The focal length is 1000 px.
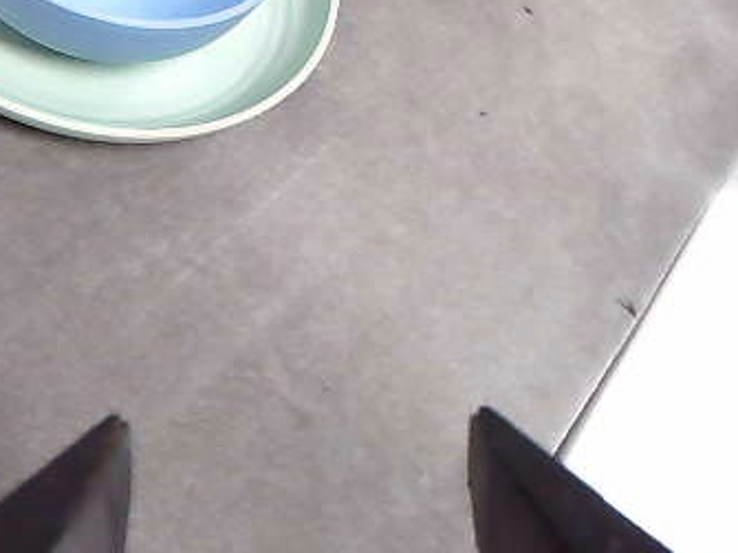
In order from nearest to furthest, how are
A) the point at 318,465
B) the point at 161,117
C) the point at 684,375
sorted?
the point at 318,465 → the point at 161,117 → the point at 684,375

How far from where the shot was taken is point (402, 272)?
0.398 m

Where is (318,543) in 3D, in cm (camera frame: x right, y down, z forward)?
(-1.7, 8.7, 33.5)

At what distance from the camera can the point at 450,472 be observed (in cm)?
36.9

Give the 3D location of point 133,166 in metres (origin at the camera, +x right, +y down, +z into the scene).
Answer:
(-0.087, -0.041, 0.365)

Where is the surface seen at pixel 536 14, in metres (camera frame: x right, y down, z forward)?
(0.085, -0.133, 0.505)

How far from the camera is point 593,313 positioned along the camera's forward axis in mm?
432

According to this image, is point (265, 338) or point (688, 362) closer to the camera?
point (265, 338)

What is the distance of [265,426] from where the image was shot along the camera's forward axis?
344mm

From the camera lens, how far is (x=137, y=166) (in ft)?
1.200

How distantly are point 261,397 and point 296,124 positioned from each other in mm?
121

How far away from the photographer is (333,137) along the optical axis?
414 mm

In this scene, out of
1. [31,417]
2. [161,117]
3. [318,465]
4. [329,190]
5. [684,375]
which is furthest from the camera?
[684,375]

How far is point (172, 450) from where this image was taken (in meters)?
0.326

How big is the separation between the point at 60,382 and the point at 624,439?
0.727 ft

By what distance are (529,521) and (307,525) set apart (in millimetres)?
249

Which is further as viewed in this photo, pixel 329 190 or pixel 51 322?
pixel 329 190

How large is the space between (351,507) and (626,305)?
0.165 metres

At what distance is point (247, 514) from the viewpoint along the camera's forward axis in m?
0.329

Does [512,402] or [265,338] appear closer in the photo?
[265,338]

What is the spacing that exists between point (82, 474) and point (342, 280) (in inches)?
11.09

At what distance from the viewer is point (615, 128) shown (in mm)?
491

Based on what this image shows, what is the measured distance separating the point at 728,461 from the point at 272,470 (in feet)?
0.658
